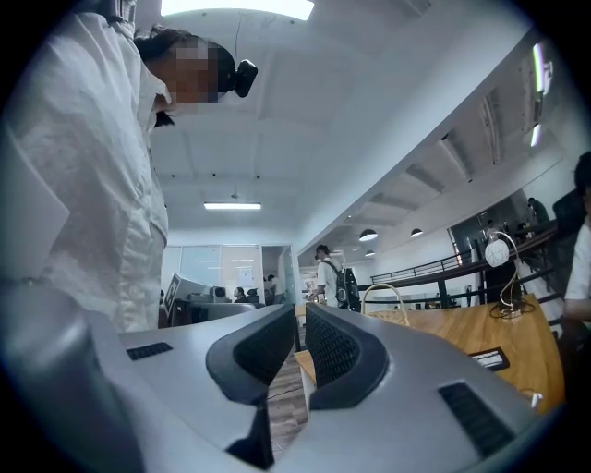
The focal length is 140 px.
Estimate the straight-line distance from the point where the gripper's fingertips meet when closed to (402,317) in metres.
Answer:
0.547

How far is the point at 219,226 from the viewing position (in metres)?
3.747

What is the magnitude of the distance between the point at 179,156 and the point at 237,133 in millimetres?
1422

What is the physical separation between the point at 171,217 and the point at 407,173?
22.973 ft

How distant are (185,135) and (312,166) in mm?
2786

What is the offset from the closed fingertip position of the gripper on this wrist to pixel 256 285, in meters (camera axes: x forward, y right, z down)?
(3.420, -1.039, 1.241)

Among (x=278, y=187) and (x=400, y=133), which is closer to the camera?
(x=400, y=133)

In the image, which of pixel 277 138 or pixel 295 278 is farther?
pixel 295 278

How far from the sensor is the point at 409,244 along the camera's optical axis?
534.6 centimetres

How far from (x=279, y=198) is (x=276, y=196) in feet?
0.381

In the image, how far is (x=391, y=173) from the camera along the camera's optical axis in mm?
1353

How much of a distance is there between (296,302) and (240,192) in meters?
3.445

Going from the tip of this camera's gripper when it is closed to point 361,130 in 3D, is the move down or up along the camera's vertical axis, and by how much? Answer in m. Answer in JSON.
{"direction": "up", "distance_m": 1.606}

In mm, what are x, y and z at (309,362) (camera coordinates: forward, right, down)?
(547, 68, 611)

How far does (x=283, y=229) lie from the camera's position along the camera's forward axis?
4305mm

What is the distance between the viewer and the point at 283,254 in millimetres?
4530

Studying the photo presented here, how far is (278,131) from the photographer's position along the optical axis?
7.513 ft

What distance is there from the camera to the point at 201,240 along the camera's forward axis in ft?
11.368

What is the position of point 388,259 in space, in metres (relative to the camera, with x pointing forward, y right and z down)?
(6.350, 4.691, 1.127)

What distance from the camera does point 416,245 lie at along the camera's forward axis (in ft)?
16.547

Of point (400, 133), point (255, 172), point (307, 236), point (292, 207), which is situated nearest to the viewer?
point (400, 133)

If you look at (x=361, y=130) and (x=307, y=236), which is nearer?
(x=361, y=130)

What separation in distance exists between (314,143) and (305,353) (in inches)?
128.97

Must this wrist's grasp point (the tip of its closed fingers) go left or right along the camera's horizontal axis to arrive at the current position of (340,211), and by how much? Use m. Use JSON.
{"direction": "right", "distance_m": 0.748}

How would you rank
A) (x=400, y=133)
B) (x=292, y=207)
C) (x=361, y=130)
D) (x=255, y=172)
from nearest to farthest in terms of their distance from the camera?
(x=400, y=133), (x=361, y=130), (x=255, y=172), (x=292, y=207)

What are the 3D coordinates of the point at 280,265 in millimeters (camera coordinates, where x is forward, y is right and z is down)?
(4608, -521, 956)

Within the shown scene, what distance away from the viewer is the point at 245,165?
2.895 metres
